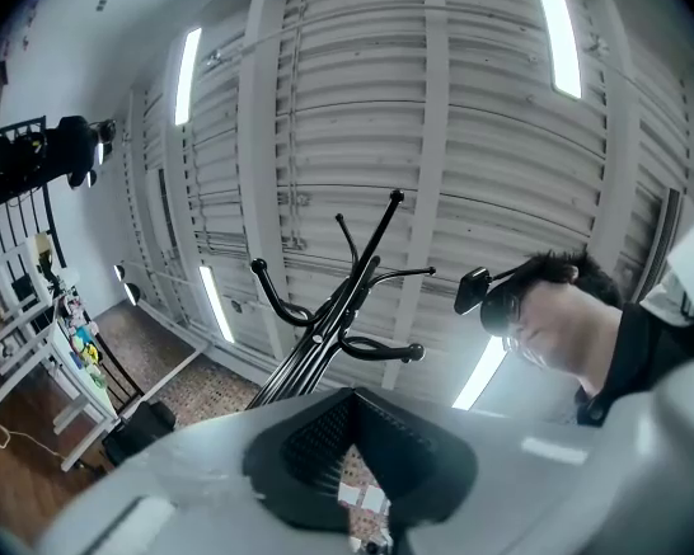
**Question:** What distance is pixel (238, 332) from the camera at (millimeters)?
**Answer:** Roughly 3317 millimeters

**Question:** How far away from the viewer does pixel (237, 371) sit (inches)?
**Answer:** Roughly 116.8 inches

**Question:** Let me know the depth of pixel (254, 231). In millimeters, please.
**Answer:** Roughly 1895 millimeters

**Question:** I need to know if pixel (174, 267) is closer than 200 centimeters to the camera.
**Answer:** No

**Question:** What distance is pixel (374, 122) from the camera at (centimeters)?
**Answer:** Roughly 141.9 centimeters

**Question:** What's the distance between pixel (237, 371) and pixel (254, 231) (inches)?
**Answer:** Roughly 103.8 inches

